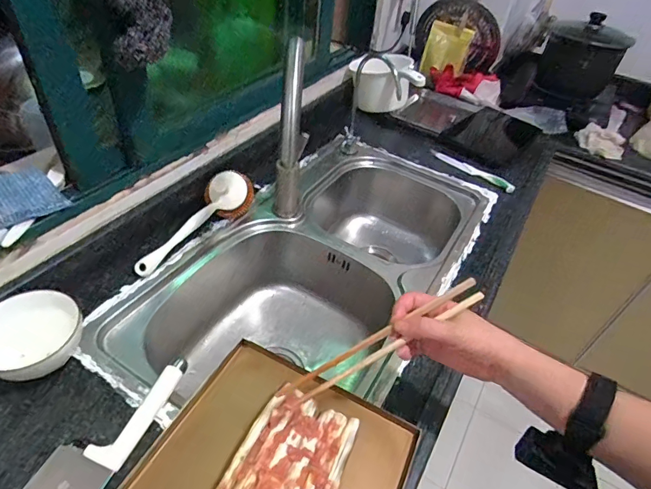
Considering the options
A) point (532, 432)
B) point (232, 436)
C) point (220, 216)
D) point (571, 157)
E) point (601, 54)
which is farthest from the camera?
point (601, 54)

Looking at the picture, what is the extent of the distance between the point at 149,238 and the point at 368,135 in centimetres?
57.0

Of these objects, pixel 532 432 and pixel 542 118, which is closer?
pixel 532 432

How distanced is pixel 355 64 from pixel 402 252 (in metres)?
0.476

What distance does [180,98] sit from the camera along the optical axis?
71.7cm

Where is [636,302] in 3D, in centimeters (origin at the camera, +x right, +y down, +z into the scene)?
(86.4, 16.1, 118.1)

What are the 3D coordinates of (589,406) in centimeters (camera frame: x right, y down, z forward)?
(23.3, 14.3, 37.4)

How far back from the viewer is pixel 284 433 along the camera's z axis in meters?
0.459

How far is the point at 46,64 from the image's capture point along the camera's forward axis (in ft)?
1.912

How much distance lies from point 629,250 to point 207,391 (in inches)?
46.23

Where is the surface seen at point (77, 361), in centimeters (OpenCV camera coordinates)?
(-31.2, 14.7, 53.4)

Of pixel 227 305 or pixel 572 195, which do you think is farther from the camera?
pixel 572 195

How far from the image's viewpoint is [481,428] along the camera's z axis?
1.167m

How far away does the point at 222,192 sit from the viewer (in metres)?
0.708

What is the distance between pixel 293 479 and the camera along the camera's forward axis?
0.426 meters

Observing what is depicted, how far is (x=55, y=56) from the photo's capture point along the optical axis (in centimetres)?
58.4

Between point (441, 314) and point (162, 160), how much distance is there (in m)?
0.519

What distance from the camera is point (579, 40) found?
116.5cm

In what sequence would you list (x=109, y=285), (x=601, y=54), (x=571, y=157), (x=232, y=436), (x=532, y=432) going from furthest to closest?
(x=601, y=54), (x=571, y=157), (x=109, y=285), (x=232, y=436), (x=532, y=432)

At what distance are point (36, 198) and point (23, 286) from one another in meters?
0.120

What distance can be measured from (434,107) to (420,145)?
0.231 m

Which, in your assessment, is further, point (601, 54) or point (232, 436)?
point (601, 54)

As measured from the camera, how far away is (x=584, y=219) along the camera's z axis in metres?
1.137
